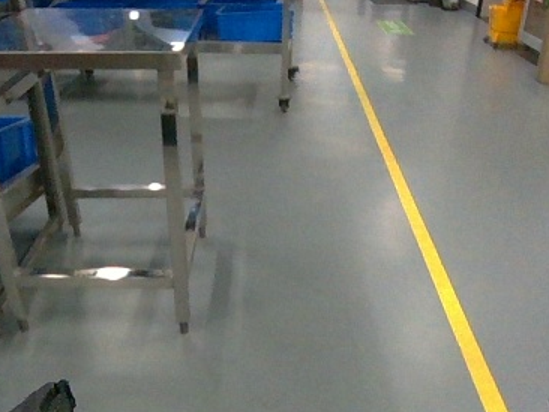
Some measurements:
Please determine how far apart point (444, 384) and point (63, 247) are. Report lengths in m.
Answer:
1.38 m
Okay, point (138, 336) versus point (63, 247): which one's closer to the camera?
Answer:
Point (138, 336)
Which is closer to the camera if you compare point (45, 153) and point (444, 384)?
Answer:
Point (444, 384)
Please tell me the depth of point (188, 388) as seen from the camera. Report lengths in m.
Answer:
1.50 m
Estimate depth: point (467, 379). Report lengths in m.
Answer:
1.55 m
